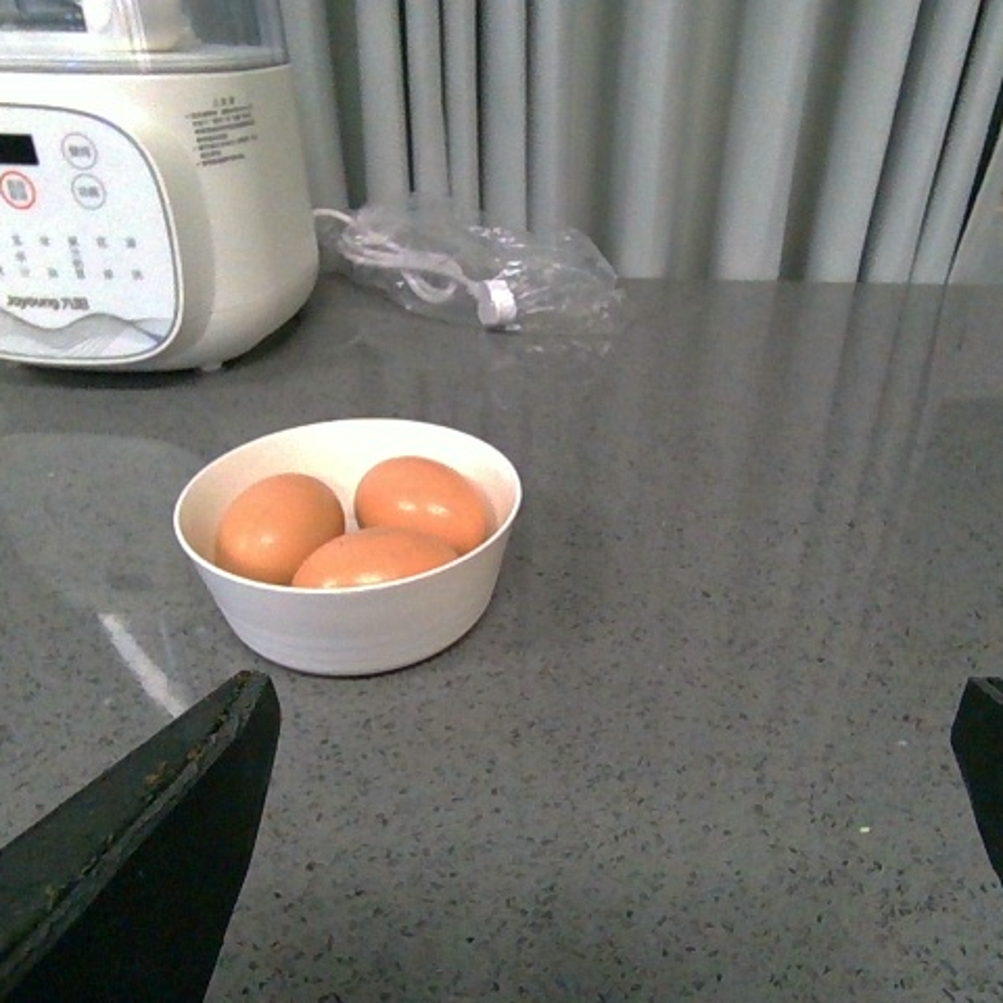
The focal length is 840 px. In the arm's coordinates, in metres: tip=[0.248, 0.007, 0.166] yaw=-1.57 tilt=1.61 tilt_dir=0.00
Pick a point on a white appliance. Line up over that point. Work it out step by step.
White appliance: pixel (95, 157)
Going straight down, the gripper lands: below the image
Offset right in the image ≈ -0.225 m
Offset up in the image ≈ 0.362 m
Image right, in the arm's axes = (cos(yaw), sin(yaw)) = (cos(-1.57), sin(-1.57)) = (0.001, -1.000)
Image up, in the arm's axes = (-sin(yaw), cos(yaw)) = (1.000, 0.001)
Move = offset right * image right + offset up * image up = -0.225 * (0.001, -1.000) + 0.362 * (1.000, 0.001) = (0.362, 0.225) m
Target = tip + move = (0.248, 0.007) + (0.362, 0.225) = (0.610, 0.232) m
Distance to move = sqrt(0.362^2 + 0.225^2) = 0.426 m
Lined up before moving (within 0.02 m)? 0.426 >= 0.02, so no
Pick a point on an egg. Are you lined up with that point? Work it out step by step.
Egg: pixel (404, 492)
Going straight down, the gripper lands: below the image
Offset right in the image ≈ -0.058 m
Offset up in the image ≈ 0.197 m
Image right, in the arm's axes = (cos(yaw), sin(yaw)) = (cos(-1.57), sin(-1.57)) = (0.001, -1.000)
Image up, in the arm's axes = (-sin(yaw), cos(yaw)) = (1.000, 0.001)
Move = offset right * image right + offset up * image up = -0.058 * (0.001, -1.000) + 0.197 * (1.000, 0.001) = (0.197, 0.058) m
Target = tip + move = (0.248, 0.007) + (0.197, 0.058) = (0.445, 0.065) m
Distance to move = sqrt(0.197^2 + 0.058^2) = 0.205 m
Lined up (within 0.02 m)? 0.205 >= 0.02, so no
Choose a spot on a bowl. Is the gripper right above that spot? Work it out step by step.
Bowl: pixel (368, 627)
Going straight down, the gripper lands: below the image
Offset right in the image ≈ -0.061 m
Offset up in the image ≈ 0.132 m
Image right, in the arm's axes = (cos(yaw), sin(yaw)) = (cos(-1.57), sin(-1.57)) = (0.001, -1.000)
Image up, in the arm's axes = (-sin(yaw), cos(yaw)) = (1.000, 0.001)
Move = offset right * image right + offset up * image up = -0.061 * (0.001, -1.000) + 0.132 * (1.000, 0.001) = (0.132, 0.061) m
Target = tip + move = (0.248, 0.007) + (0.132, 0.061) = (0.380, 0.068) m
Distance to move = sqrt(0.132^2 + 0.061^2) = 0.145 m
Lined up (within 0.02 m)? 0.145 >= 0.02, so no
